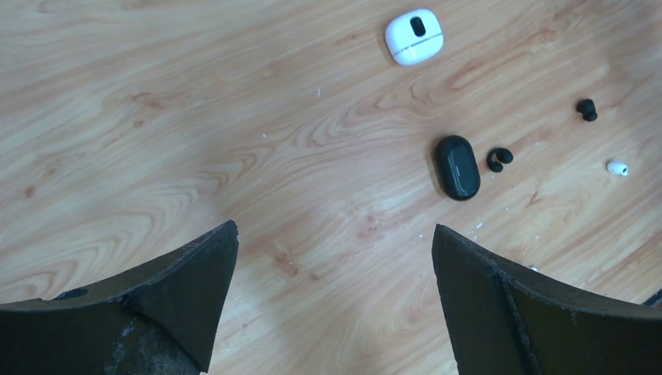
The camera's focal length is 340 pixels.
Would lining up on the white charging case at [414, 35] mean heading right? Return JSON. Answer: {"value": true}
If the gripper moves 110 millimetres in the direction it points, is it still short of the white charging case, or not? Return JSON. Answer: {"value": true}
